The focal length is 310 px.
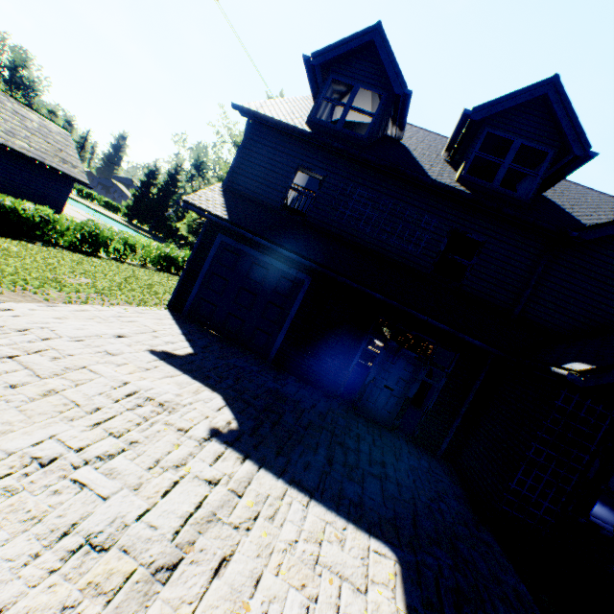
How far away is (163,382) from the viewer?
18.3ft

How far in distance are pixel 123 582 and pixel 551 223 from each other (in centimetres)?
1080

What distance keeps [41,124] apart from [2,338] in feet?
60.2

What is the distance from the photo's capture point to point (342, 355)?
365 inches

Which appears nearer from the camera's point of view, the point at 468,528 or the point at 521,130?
the point at 468,528

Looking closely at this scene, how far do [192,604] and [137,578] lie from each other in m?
0.53

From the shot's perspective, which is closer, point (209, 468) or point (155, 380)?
point (209, 468)

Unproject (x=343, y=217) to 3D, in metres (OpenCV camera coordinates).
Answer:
(1.13, -2.74, 9.37)

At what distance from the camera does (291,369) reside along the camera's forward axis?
9562 millimetres

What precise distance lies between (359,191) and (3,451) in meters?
9.20

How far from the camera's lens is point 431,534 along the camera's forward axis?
194 inches

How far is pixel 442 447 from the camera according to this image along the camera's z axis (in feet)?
28.1

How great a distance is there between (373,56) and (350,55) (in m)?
0.71

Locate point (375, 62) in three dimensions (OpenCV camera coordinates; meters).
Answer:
(2.12, -7.56, 9.50)

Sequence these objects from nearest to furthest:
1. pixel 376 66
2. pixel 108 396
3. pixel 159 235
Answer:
pixel 108 396 < pixel 376 66 < pixel 159 235

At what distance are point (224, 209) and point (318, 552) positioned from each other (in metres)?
8.35

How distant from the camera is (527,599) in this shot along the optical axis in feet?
14.8

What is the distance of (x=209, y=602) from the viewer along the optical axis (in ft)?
8.98

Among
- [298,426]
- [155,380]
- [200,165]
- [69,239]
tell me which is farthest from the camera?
[200,165]

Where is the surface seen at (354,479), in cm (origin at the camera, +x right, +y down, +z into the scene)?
(85, 307, 546)

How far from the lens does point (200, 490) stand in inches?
148

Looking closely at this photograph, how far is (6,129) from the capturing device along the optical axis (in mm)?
14227

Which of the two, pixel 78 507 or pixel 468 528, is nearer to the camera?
pixel 78 507
